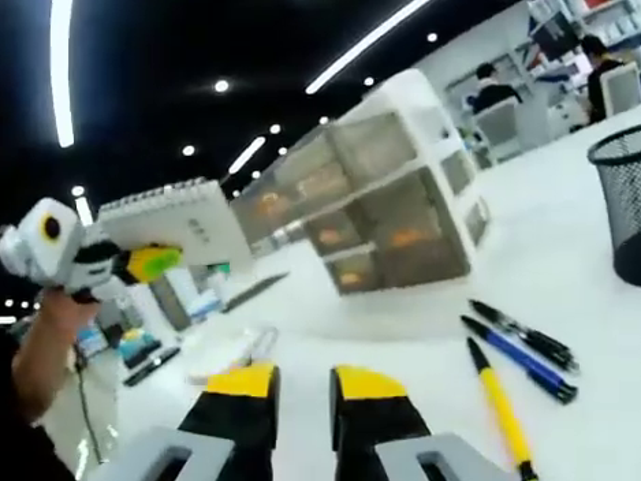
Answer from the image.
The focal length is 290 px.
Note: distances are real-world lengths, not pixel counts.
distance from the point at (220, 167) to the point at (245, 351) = 5.54 meters.
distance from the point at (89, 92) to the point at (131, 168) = 1.95 meters.
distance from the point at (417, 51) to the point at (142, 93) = 4.65 meters.
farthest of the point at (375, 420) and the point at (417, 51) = The point at (417, 51).
